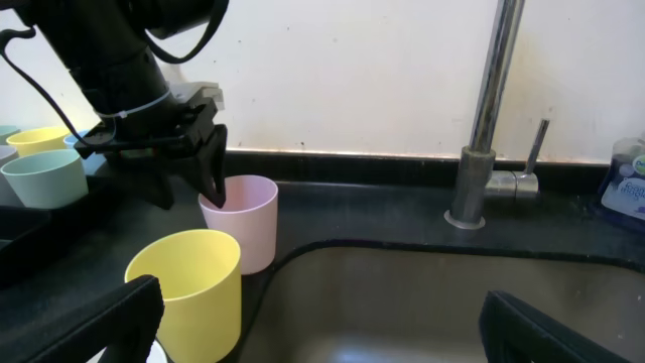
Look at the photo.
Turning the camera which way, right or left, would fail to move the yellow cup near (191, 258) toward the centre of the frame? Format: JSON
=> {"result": "right"}
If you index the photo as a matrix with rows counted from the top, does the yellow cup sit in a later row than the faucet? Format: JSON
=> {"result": "yes"}
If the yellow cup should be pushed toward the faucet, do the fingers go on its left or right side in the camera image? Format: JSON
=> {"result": "left"}
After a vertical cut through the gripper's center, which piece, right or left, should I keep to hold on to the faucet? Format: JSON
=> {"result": "right"}
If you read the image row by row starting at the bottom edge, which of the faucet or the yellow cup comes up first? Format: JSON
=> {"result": "the yellow cup"}
